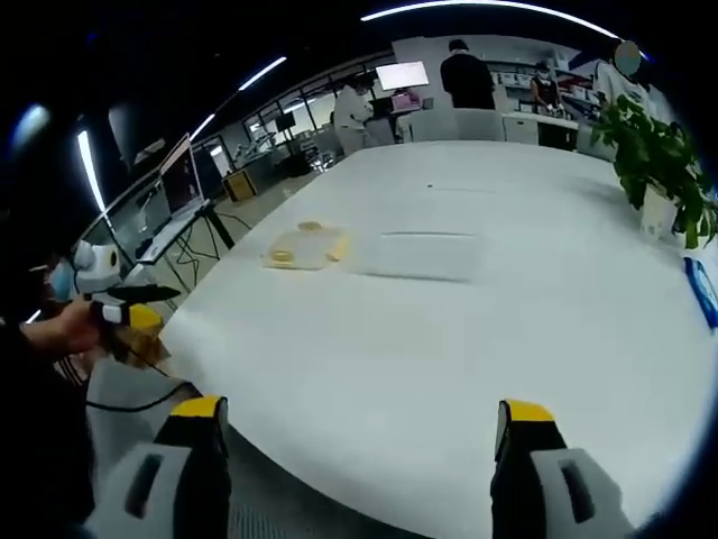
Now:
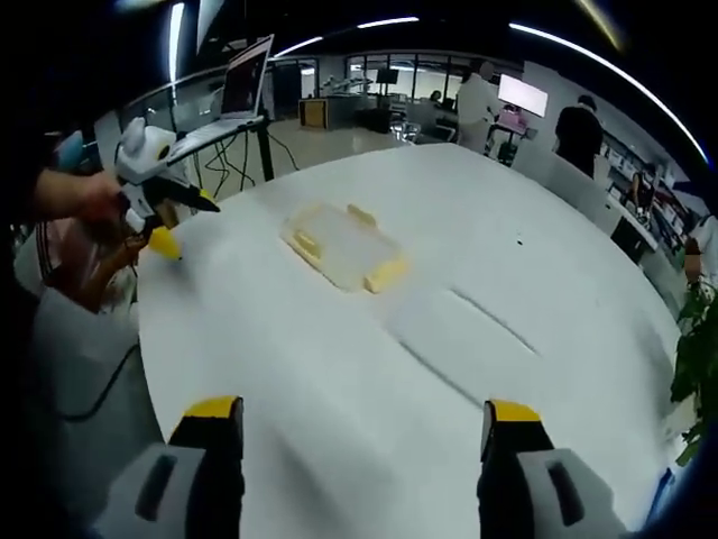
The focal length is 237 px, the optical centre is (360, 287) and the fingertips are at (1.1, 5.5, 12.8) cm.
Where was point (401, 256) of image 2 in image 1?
[347, 234]
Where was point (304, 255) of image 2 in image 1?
[282, 265]
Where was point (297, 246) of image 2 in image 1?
[276, 263]
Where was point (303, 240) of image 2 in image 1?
[279, 256]
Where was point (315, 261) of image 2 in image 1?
[291, 264]
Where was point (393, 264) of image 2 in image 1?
[344, 240]
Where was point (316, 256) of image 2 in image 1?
[291, 260]
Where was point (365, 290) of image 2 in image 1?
[332, 262]
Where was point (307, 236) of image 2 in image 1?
[282, 251]
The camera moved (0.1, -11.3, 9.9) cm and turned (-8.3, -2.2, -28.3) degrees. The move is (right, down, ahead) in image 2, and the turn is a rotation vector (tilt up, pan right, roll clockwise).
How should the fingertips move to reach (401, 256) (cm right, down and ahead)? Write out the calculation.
Same point in image 1: (347, 234)
Lens distortion: small
With the camera's turn undone = (347, 234) rotated by (8.3, 2.2, 28.3) degrees = (392, 200)
Parallax in y = 200 − 256 = -56 px
Pixels from centre = 200 − 287 = -87 px
Depth = (focal length × move down − pixels from centre × move ahead) / parallax = (237 × (-11.3) − (-87) × 9.9) / (-56) = (-2678.1 − (-861.3)) / (-56) = -1816.8 / (-56) = 32.4 cm
Right of the camera ≈ 5.7 cm
Down from the camera ≈ -4.4 cm
From the fingertips = (right, down, depth) − fingertips = (5.7, -4.4, 32.4) − (1.1, 5.5, 12.8) = (4.6, -9.9, 19.6) cm
Between the fingers? no
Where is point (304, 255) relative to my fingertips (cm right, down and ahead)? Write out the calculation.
Same point in image 1: (282, 265)
Lens distortion: small
With the camera's turn undone = (282, 265) rotated by (8.3, 2.2, 28.3) degrees = (318, 198)
Parallax in y = 198 − 255 = -57 px
Pixels from centre = 198 − 287 = -89 px
Depth = (focal length × move down − pixels from centre × move ahead) / parallax = (237 × (-11.3) − (-89) × 9.9) / (-57) = (-2678.1 − (-881.1)) / (-57) = -1797 / (-57) = 31.5 cm
Right of the camera ≈ -7.6 cm
Down from the camera ≈ -4.4 cm
From the fingertips = (right, down, depth) − fingertips = (-7.6, -4.4, 31.5) − (1.1, 5.5, 12.8) = (-8.7, -9.9, 18.7) cm
Between the fingers? no
